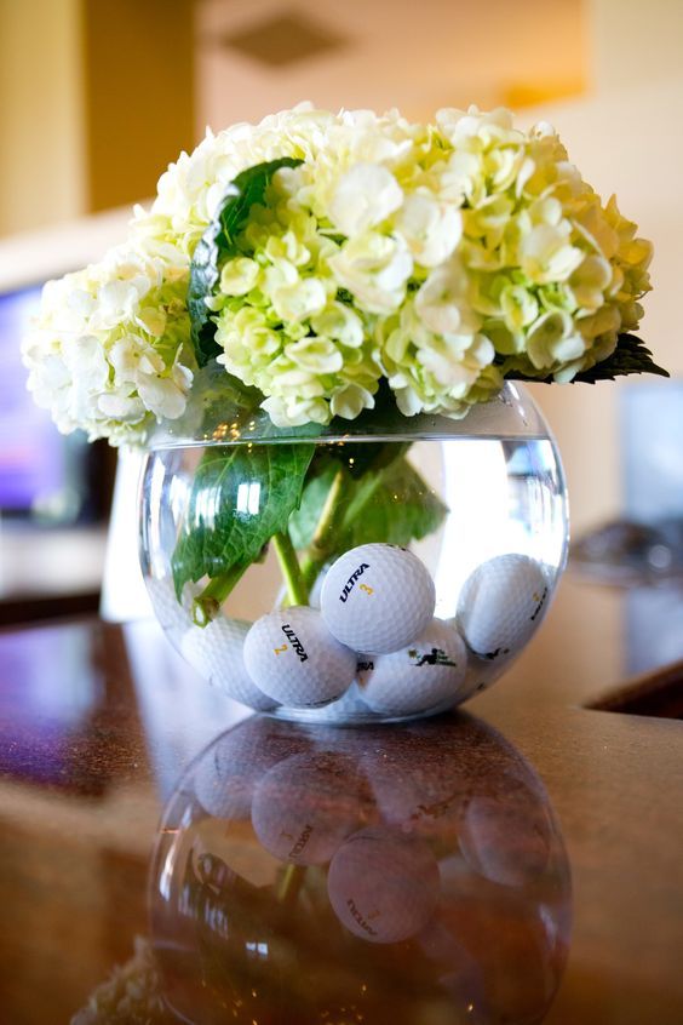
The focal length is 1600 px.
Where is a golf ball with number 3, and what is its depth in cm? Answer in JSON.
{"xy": [377, 599], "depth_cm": 58.7}
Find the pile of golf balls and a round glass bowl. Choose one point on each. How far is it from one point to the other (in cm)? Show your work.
Pile of golf balls: pixel (374, 635), depth ≈ 59.1 cm
Round glass bowl: pixel (351, 553), depth ≈ 59.6 cm
Gap across the image ≈ 3.1 cm
Depth gap = 59.6 − 59.1 = 0.5 cm
Straight-line distance = √(gap across the image² + depth gap²) = √(3.1² + 0.5²) = 3.1 cm
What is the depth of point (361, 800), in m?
0.548
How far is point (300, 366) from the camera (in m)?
0.551
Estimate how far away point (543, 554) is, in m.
0.624
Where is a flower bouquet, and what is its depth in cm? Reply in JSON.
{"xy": [348, 395], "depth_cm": 56.7}
